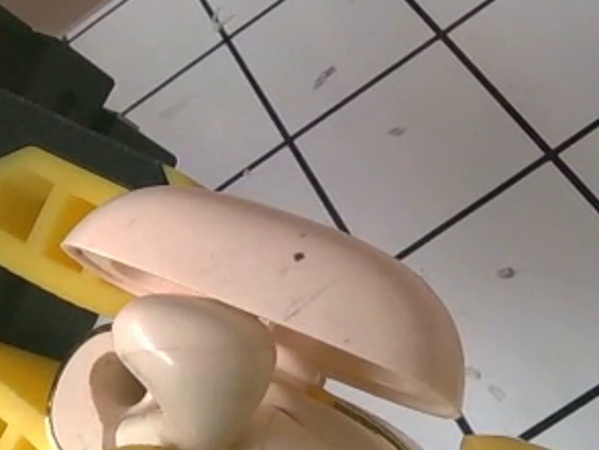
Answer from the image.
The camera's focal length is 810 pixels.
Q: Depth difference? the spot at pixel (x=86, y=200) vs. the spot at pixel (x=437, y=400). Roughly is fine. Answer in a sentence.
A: Along the depth axis, the spot at pixel (x=86, y=200) lies beyond the spot at pixel (x=437, y=400) by 3 centimetres.
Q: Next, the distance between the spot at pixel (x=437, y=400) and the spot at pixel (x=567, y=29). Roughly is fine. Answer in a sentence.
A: The estimated distance from the spot at pixel (x=567, y=29) to the spot at pixel (x=437, y=400) is 34 centimetres.
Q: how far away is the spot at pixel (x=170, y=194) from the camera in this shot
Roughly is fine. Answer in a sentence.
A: Along the camera's viewing axis, the spot at pixel (x=170, y=194) is 10 centimetres out.
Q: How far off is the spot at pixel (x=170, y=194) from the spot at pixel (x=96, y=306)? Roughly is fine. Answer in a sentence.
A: Measured point to point, the spot at pixel (x=96, y=306) and the spot at pixel (x=170, y=194) are 3 centimetres apart.
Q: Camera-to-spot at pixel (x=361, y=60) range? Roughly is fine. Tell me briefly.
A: The depth of the spot at pixel (x=361, y=60) is 45 centimetres.
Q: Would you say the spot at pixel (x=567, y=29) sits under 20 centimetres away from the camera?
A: no
